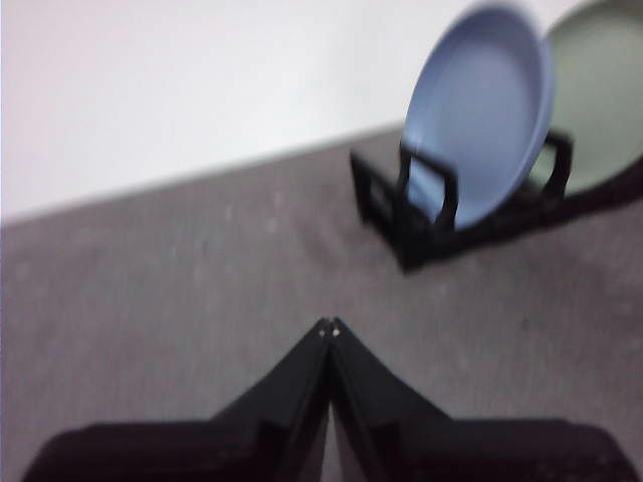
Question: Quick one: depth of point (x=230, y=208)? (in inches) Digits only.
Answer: 22.4

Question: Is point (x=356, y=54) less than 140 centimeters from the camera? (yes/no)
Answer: yes

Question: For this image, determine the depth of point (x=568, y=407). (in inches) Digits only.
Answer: 9.6

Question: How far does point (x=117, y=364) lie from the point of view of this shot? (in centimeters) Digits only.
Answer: 34.1

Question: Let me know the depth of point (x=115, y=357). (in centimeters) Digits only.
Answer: 34.8

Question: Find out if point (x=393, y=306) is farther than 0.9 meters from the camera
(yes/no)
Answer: no

